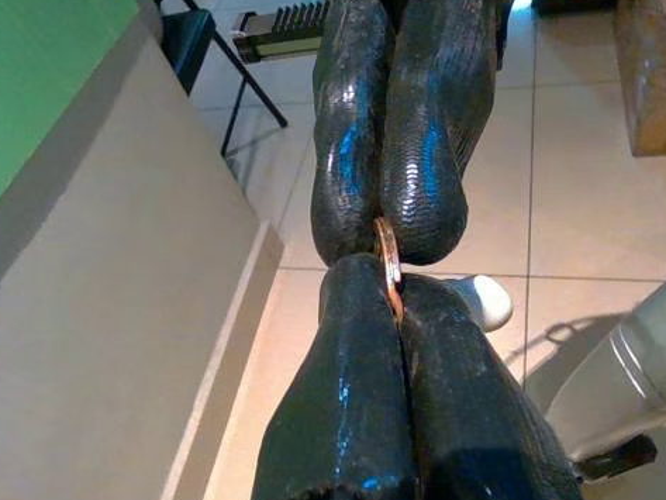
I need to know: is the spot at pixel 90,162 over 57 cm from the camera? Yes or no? Yes.
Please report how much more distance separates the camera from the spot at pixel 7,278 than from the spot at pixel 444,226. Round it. 54 cm.
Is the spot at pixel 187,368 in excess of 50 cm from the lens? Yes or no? Yes.
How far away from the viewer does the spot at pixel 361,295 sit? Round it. 8 cm.
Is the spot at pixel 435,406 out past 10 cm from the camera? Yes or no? No.
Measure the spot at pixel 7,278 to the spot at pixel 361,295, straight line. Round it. 67 cm.
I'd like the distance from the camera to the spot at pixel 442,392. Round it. 6 cm.
